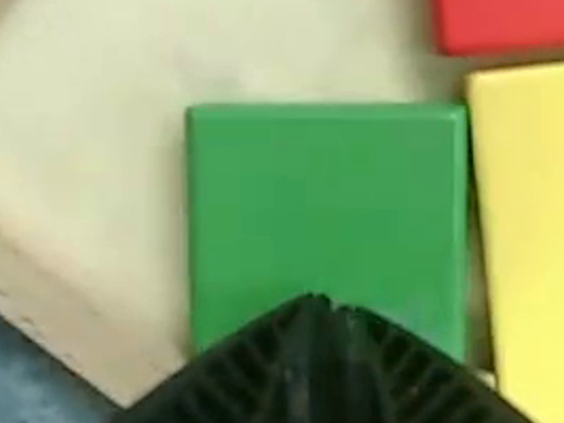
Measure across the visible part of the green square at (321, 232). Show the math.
True size ~ 3.5 cm
Endpoints: (189, 232), (467, 232)
Size in pixels = 467 - 189 = 278 px
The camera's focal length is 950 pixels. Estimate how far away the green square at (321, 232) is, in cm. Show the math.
Distance = focal length * true size / size in pixels = 950 * 3.5 / 278 = 12.0 cm
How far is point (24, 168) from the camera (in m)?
0.12
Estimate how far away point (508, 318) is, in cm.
12.1
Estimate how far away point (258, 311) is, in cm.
12.0
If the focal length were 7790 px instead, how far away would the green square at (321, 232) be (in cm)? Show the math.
Distance = focal length * true size / size in pixels = 7790 * 3.5 / 278 = 98.1 cm
